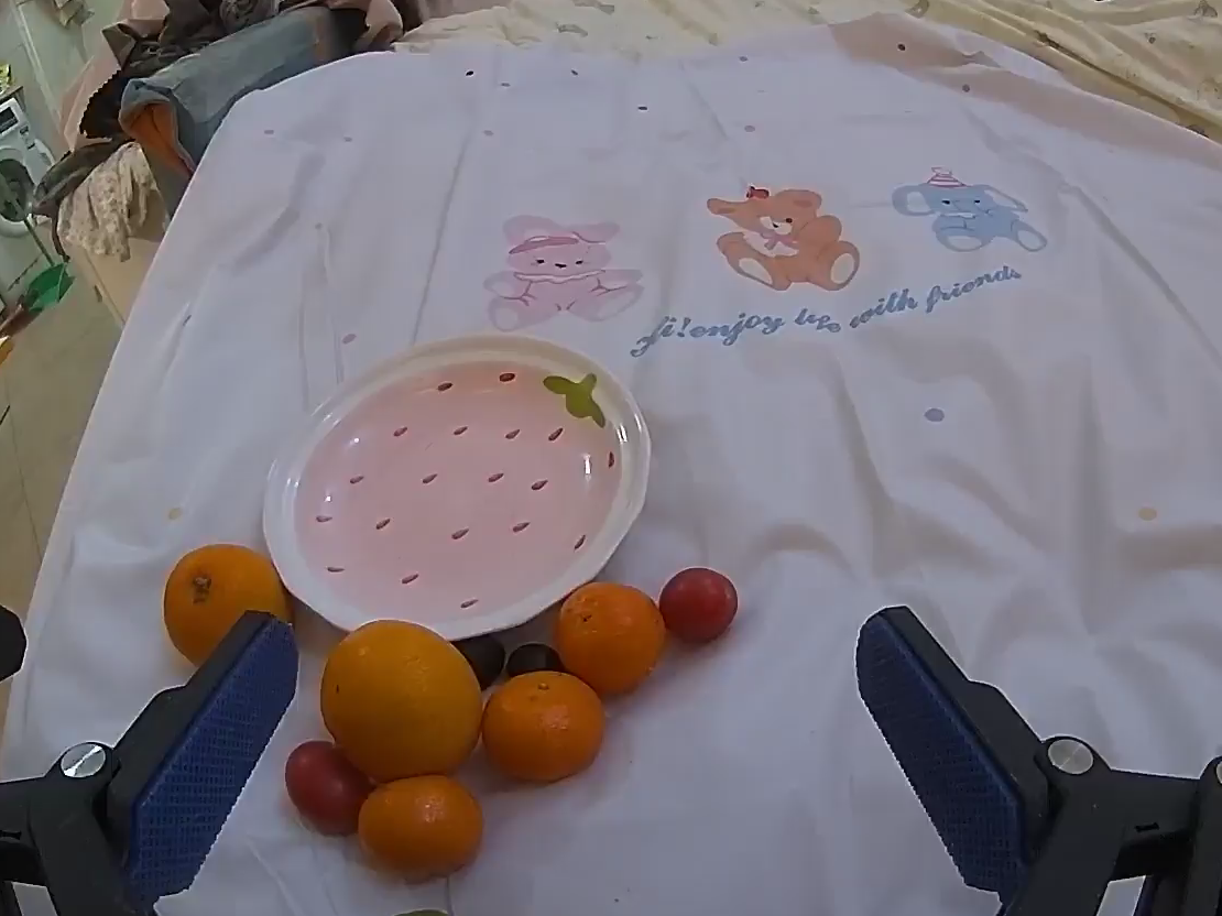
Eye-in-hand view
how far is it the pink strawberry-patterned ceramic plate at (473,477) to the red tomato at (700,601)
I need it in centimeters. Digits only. 15.0
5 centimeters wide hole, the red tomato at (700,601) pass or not Yes
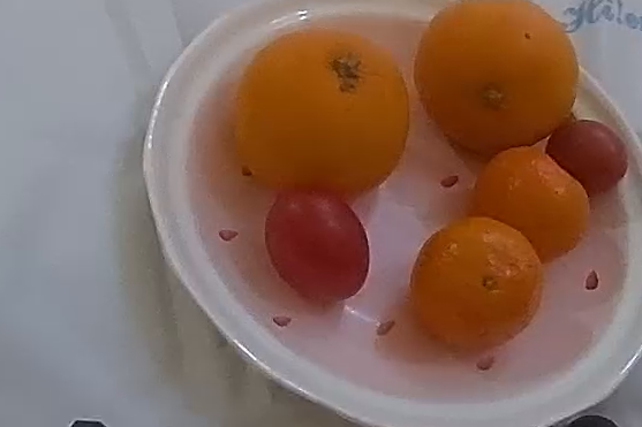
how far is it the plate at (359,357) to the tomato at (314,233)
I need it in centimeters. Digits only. 4.4
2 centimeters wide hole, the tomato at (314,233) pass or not No
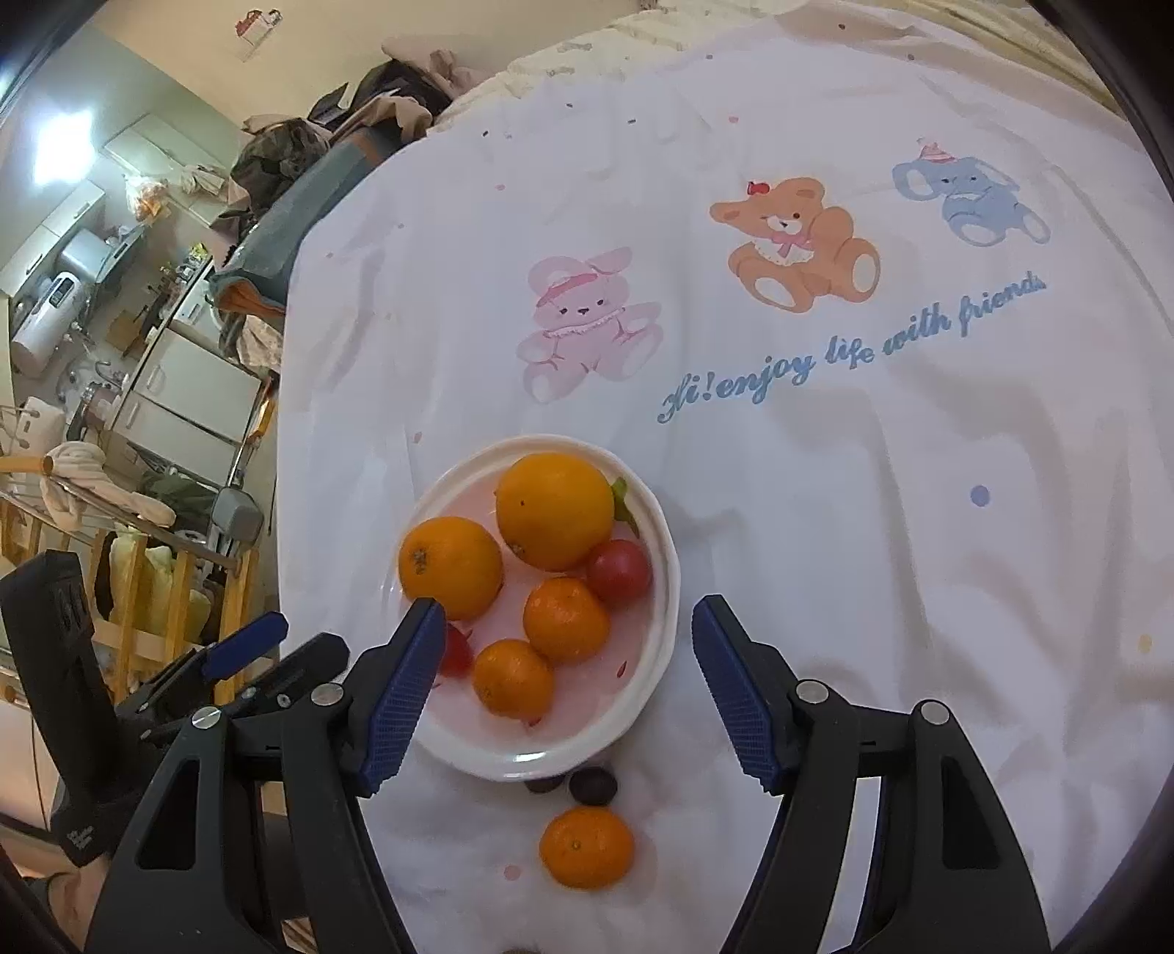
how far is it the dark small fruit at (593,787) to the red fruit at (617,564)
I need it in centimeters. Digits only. 11.3
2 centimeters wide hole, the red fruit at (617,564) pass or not No
